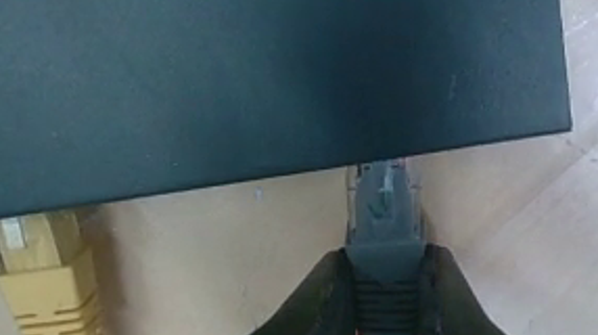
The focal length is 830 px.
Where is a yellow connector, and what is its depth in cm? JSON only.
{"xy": [44, 258], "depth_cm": 13.2}
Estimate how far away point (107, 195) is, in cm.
12.2
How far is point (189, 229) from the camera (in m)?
0.151
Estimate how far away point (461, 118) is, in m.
0.119
